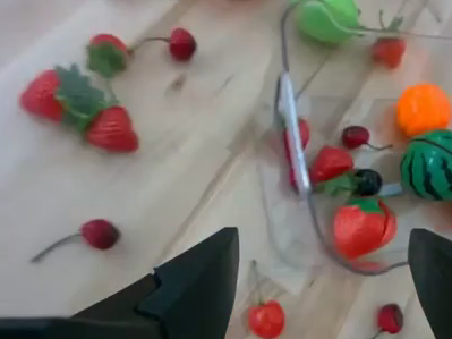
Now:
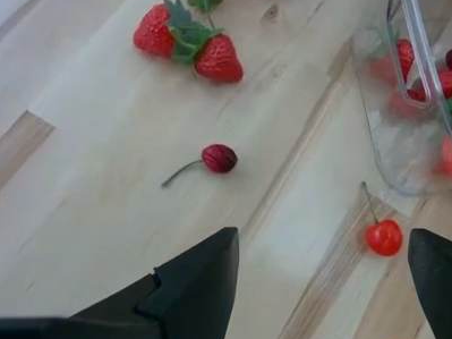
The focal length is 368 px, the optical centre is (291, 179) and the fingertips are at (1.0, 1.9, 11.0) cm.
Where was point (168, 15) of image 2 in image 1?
[58, 83]
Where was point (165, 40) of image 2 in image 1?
[54, 107]
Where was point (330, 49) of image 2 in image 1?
[234, 123]
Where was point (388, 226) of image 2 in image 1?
[271, 309]
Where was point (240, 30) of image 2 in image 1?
[143, 97]
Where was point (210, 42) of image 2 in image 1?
[102, 114]
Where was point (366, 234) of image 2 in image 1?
[249, 316]
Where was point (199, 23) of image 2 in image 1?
[98, 89]
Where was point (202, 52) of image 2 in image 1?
[93, 123]
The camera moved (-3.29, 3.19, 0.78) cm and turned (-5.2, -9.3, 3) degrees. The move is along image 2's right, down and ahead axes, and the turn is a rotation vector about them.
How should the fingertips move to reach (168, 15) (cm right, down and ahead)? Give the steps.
Same point in image 1: (58, 83)
Lens distortion: small
With the camera's turn undone = (58, 83) rotated by (5.2, 9.3, -3) degrees = (125, 66)
Parallax in y = 66 − 15 = 51 px
Pixels from centre = 66 − 179 = -113 px
Depth = (focal length × move down − pixels from centre × move ahead) ÷ parallax = (368 × 3.19 − (-113) × 0.78) ÷ 51 = (1173.92 − (-88.14)) ÷ 51 = 1262.06 ÷ 51 = 24.7 cm
Right of the camera ≈ -8.4 cm
Down from the camera ≈ -11.1 cm
From the fingertips = (right, down, depth) − fingertips = (-8.4, -11.1, 24.7) − (1.0, 1.9, 11.0) = (-9.4, -13.0, 13.7) cm
Between the fingers? no
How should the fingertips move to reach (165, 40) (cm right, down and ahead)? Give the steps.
Same point in image 1: (54, 107)
Lens distortion: small
With the camera's turn undone = (54, 107) rotated by (5.2, 9.3, -3) degrees = (124, 90)
Parallax in y = 90 − 40 = 50 px
Pixels from centre = 90 − 179 = -89 px
Depth = (focal length × move down − pixels from centre × move ahead) ÷ parallax = (368 × 3.19 − (-89) × 0.78) ÷ 50 = (1173.92 − (-69.42)) ÷ 50 = 1243.34 ÷ 50 = 24.9 cm
Right of the camera = (x − centre x) × depth ÷ focal length = (165 − 291) × 24.9 ÷ 368 = -8.5 cm
Down from the camera = (y − centre y) × depth ÷ focal length = (40 − 179) × 24.9 ÷ 368 = -9.4 cm
From the fingertips = (right, down, depth) − fingertips = (-8.5, -9.4, 24.9) − (1.0, 1.9, 11.0) = (-9.5, -11.3, 13.9) cm
Between the fingers? no
